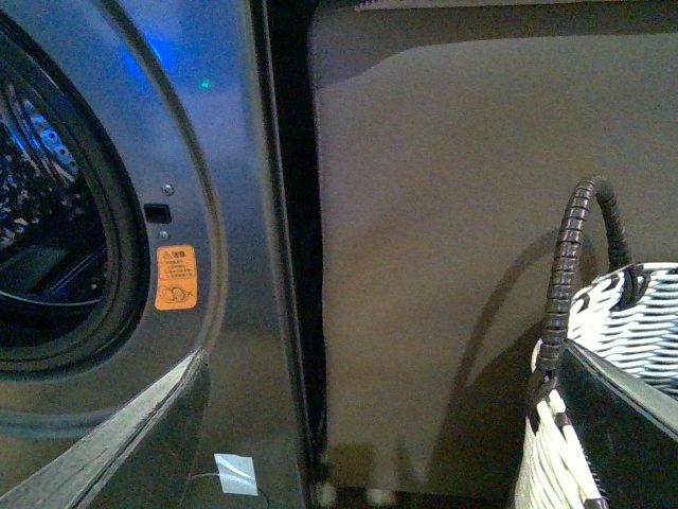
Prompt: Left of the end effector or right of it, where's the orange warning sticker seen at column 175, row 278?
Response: left

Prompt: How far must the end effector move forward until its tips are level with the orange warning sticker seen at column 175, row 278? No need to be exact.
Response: around 21 cm

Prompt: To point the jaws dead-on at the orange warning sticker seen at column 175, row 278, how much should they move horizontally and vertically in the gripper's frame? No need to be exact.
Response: left: 14 cm / down: 12 cm

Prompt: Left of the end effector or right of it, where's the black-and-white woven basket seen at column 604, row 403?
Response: right

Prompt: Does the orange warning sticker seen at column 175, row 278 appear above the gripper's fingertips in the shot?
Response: yes

